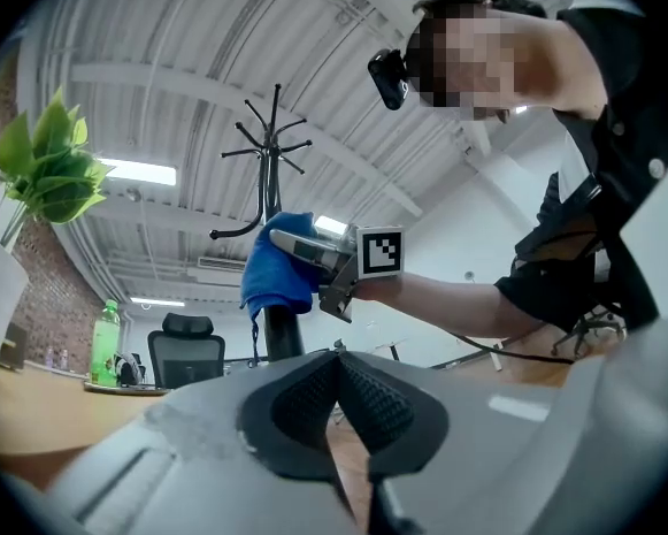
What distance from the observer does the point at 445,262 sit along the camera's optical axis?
2.40 meters

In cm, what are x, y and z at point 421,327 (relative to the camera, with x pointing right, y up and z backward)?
(139.0, -95.6, -254.4)

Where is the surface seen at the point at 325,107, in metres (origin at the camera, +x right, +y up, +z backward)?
(-0.082, 1.676, -1.442)

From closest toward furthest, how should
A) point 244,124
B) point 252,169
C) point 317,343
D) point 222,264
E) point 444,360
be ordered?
1. point 244,124
2. point 252,169
3. point 444,360
4. point 222,264
5. point 317,343

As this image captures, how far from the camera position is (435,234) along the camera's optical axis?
8.378 feet

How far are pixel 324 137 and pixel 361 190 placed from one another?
1090 mm

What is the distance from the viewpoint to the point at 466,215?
2.21 m

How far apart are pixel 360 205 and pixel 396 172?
761 mm

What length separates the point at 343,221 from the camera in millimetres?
2977

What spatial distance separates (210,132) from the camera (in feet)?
4.32

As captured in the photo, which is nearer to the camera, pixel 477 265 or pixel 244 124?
pixel 244 124

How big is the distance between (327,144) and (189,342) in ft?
6.96

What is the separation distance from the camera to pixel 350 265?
0.23m

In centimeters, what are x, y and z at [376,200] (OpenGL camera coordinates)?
(66.9, 104.7, -259.9)

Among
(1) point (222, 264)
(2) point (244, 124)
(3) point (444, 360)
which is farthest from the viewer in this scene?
(1) point (222, 264)

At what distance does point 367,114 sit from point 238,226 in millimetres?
2256

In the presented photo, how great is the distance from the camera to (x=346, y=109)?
1497 mm

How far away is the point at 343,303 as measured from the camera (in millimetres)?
258

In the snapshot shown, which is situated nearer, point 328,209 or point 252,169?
point 252,169

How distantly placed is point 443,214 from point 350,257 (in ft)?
9.70

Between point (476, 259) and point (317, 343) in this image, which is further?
point (317, 343)

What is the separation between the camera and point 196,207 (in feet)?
6.48

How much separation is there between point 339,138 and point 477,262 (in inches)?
96.85
